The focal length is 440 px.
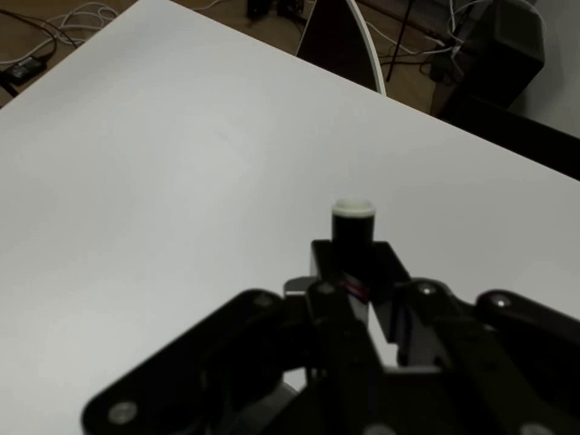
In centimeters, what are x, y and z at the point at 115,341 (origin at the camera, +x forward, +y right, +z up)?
(38.3, -15.3, -10.9)

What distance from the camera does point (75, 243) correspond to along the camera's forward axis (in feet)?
1.394

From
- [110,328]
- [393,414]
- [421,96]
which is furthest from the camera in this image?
[421,96]

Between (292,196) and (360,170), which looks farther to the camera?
(360,170)

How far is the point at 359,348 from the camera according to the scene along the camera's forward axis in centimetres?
9.5

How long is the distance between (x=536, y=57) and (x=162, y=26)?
4.784ft

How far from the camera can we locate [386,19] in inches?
98.06

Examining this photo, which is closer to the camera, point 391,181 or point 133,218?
point 133,218

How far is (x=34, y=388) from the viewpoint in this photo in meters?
0.344

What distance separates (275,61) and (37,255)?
459 mm

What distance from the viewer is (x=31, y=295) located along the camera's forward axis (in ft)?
1.261

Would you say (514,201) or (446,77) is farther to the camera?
(446,77)

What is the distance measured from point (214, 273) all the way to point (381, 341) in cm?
18.4

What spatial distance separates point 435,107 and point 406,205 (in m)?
1.631

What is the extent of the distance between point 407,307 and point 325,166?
475 mm

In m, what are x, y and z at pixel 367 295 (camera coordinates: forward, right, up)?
(0.166, 0.029, -0.029)

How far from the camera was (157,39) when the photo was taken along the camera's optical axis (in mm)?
649

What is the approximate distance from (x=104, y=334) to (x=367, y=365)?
35.1 centimetres

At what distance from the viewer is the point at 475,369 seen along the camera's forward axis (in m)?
0.089

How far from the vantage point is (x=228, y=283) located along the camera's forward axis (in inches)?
17.67

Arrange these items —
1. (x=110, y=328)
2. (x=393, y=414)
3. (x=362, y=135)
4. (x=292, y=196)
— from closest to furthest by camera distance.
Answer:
(x=393, y=414) → (x=110, y=328) → (x=292, y=196) → (x=362, y=135)

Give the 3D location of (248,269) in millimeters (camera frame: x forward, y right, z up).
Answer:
(466, -44, -55)

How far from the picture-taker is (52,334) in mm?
371
